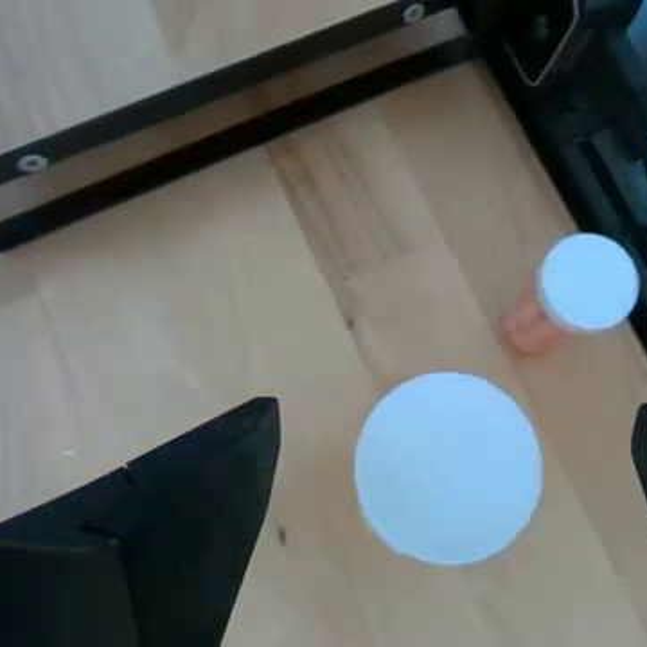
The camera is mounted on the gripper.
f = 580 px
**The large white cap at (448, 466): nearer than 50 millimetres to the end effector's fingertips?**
Yes

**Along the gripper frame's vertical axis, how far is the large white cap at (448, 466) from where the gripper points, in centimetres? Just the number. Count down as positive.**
2.2

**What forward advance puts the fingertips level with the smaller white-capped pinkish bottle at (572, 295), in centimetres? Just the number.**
4.9

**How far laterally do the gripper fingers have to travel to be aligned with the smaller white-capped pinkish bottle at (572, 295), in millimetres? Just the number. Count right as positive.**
33

